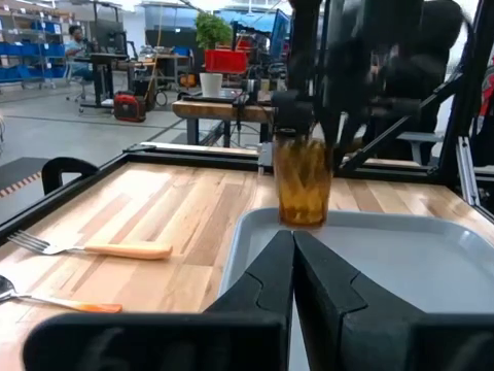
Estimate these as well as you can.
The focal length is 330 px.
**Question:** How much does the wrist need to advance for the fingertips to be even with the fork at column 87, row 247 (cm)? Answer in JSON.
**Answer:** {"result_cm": 28.0}

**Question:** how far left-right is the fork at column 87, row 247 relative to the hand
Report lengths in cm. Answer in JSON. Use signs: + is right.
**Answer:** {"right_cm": -24.0}

